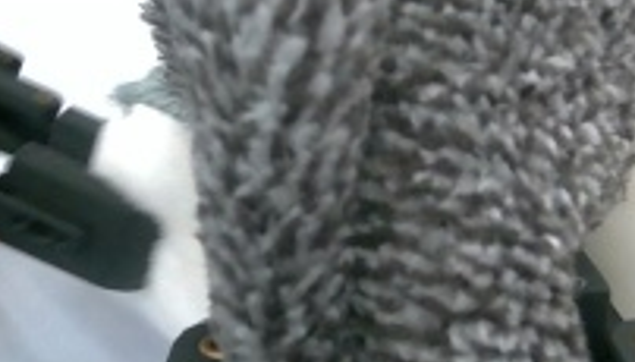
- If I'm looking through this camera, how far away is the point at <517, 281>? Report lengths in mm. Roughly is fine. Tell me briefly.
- 61 millimeters, roughly.
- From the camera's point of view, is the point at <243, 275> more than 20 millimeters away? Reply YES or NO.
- YES.
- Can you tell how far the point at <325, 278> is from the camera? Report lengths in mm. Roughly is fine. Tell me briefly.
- Around 60 millimeters.
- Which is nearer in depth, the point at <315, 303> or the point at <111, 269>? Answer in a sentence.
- That would be the point at <315, 303>.
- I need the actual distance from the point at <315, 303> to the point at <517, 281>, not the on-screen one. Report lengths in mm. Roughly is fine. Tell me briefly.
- Straight line: 19 millimeters.
